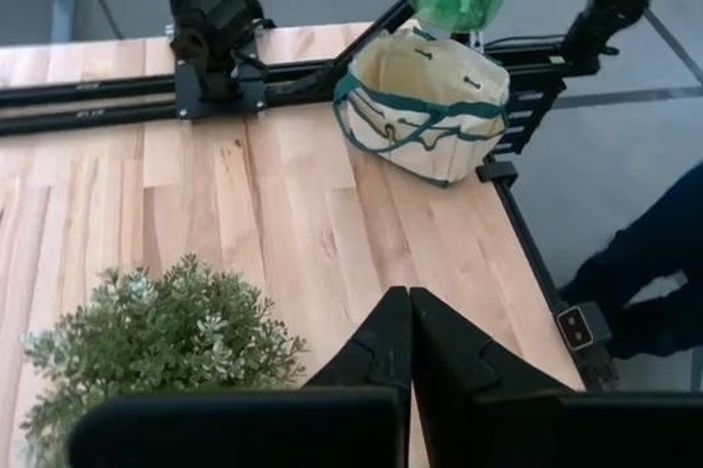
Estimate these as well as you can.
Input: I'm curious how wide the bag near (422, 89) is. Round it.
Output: 20 centimeters
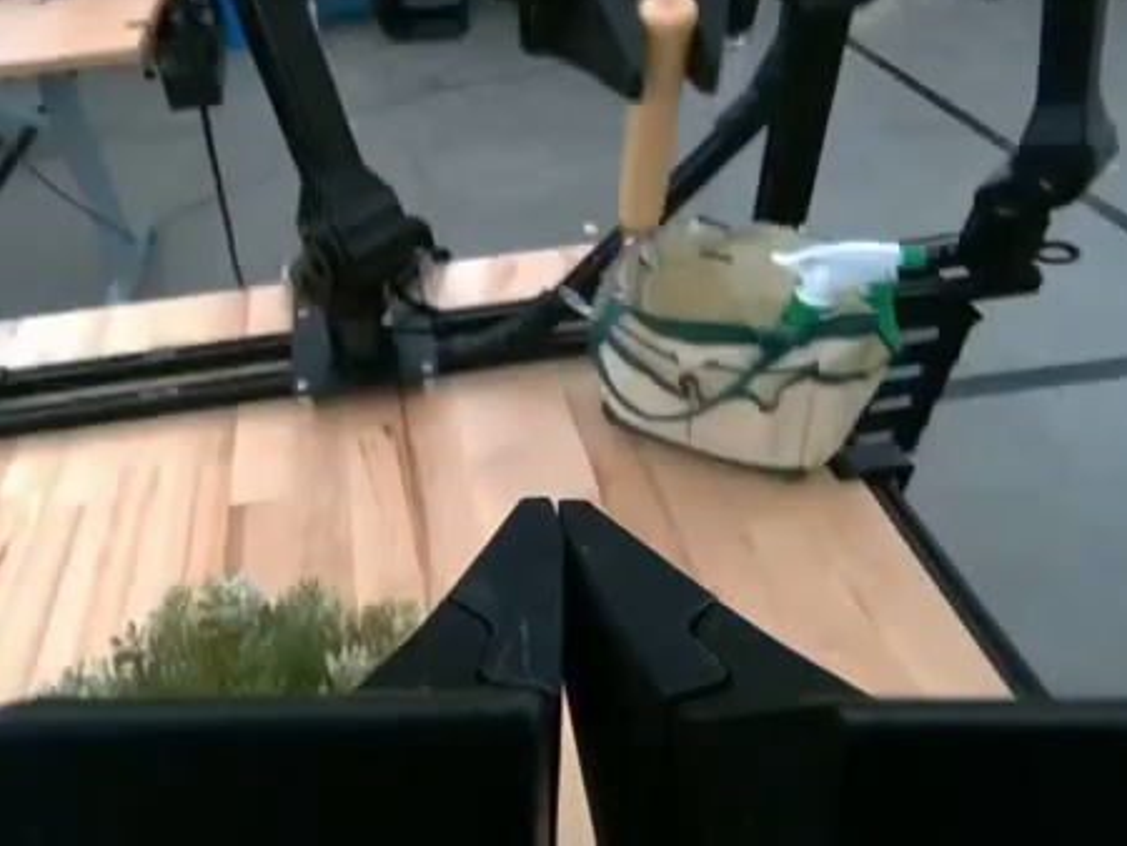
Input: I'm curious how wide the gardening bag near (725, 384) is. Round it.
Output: 20 centimeters
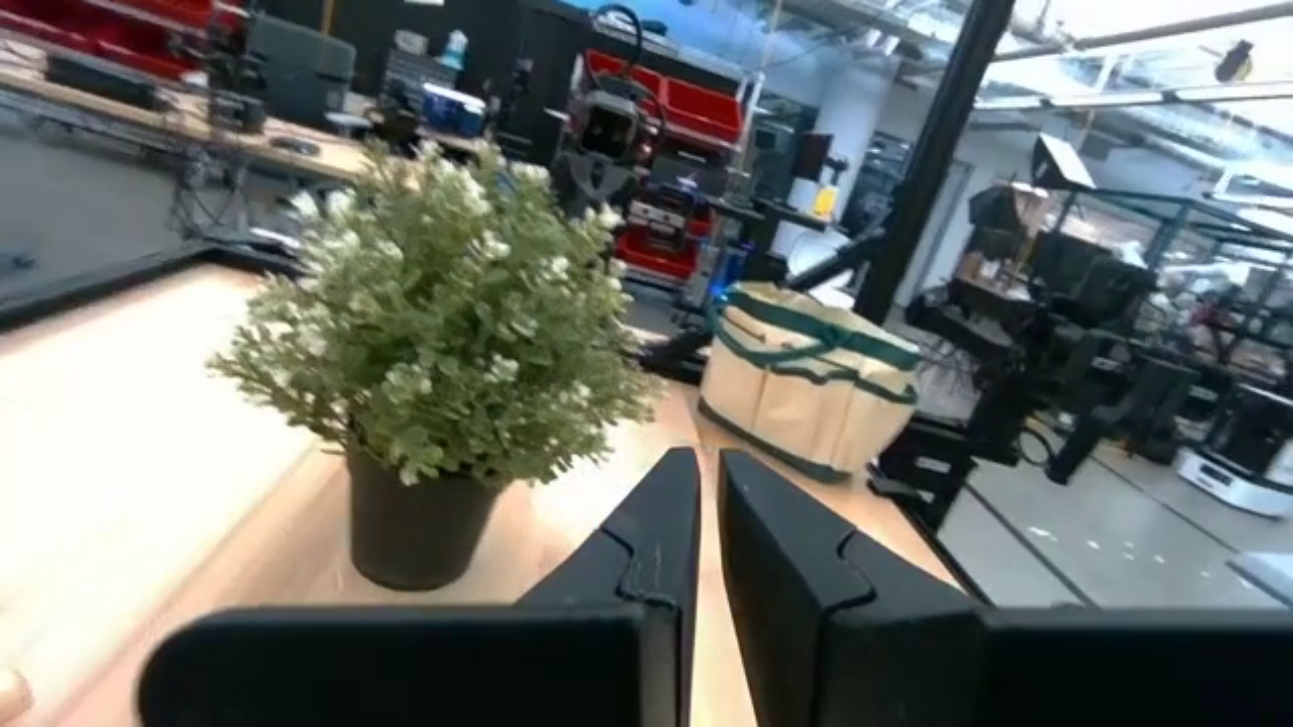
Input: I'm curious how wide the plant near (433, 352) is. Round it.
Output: 16 centimeters
